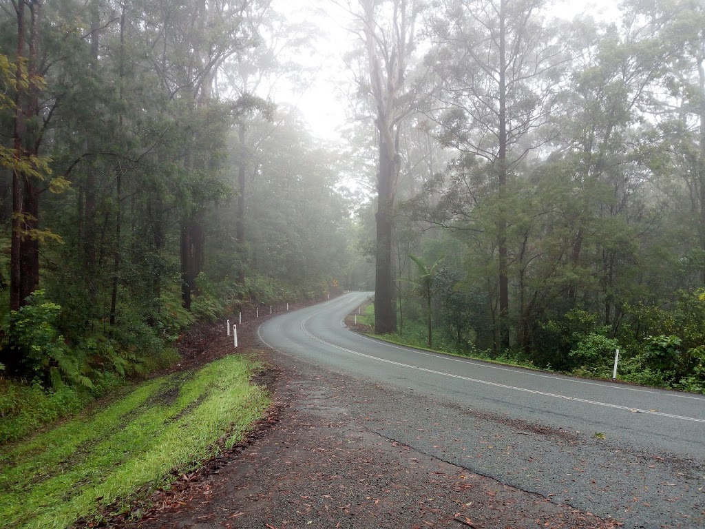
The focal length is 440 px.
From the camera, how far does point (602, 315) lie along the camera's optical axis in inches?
902

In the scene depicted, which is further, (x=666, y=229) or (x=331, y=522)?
(x=666, y=229)

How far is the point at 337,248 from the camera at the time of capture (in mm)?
52188

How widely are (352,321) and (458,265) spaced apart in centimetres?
887

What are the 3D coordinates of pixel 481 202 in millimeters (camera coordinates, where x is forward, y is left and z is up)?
(19062, -5614, 2680)

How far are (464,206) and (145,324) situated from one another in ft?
47.4

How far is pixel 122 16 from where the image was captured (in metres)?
14.5

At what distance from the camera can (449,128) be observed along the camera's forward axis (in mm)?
20219

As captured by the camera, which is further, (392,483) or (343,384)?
(343,384)

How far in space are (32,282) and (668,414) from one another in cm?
1381

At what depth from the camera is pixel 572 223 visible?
1680cm

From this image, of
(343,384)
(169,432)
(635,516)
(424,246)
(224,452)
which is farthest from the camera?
(424,246)

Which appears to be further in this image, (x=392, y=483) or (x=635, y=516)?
(x=392, y=483)

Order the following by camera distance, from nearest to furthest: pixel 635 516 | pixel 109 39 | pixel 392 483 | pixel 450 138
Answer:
pixel 635 516, pixel 392 483, pixel 109 39, pixel 450 138

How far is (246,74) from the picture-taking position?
2936 cm

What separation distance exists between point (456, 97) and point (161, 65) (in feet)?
43.3

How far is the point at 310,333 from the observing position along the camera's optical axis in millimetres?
20734

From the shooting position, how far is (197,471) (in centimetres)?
477

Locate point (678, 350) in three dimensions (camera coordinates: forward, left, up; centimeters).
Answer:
(1102, -819, -217)

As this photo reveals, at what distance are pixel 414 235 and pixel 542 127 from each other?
12497 millimetres

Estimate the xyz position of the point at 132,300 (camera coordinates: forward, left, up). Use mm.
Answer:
(14898, 7477, -1229)

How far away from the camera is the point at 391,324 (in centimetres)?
2275

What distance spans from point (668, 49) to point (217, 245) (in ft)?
85.7
